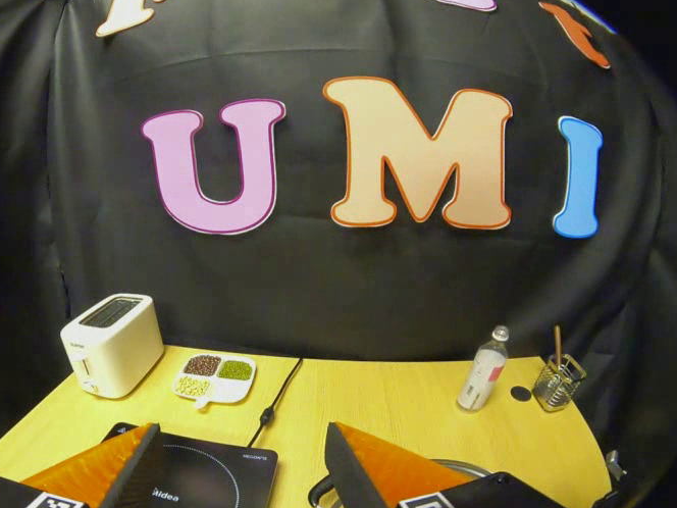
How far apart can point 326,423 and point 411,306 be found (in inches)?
11.81

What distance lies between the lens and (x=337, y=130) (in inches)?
20.92

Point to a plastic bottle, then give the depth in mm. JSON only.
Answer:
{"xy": [481, 372], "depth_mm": 489}

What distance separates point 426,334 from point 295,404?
31.7cm

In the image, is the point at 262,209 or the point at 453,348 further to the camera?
the point at 453,348

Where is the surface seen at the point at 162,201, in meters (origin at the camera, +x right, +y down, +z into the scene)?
(-0.337, -0.126, 0.565)

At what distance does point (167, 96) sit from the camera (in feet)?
1.652

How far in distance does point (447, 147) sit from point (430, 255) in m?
0.226

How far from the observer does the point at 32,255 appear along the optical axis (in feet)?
1.718

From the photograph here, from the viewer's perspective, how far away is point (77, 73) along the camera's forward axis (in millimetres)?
466

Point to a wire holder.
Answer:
(556, 384)

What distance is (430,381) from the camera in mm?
611

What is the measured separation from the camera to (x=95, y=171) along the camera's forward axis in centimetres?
54.1

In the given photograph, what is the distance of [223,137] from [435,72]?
16.63 inches

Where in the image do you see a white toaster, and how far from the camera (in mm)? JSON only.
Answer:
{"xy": [112, 343], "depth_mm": 441}

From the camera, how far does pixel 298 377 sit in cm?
60.3

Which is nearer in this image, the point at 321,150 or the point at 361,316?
the point at 321,150

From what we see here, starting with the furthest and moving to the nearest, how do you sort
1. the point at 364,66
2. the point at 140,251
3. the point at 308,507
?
the point at 140,251 > the point at 364,66 > the point at 308,507

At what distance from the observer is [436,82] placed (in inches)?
19.85

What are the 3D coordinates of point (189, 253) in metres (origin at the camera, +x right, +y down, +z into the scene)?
(-0.294, -0.005, 0.597)
